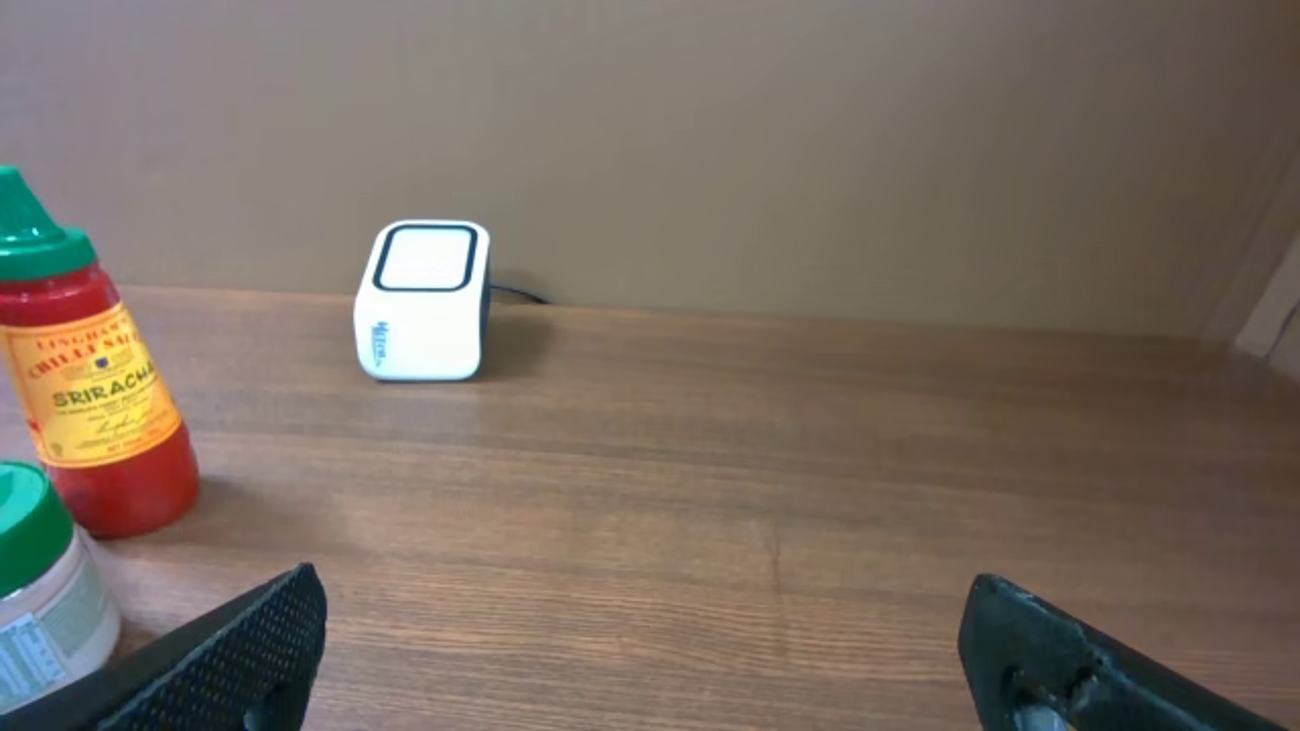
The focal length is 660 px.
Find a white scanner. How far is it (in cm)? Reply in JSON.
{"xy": [421, 295], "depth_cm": 48.0}
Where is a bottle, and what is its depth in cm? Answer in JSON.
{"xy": [110, 435], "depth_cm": 31.3}
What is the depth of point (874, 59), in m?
0.526
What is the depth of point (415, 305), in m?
0.474
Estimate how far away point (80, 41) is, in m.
0.538
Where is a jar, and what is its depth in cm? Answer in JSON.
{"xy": [61, 620], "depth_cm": 24.2}
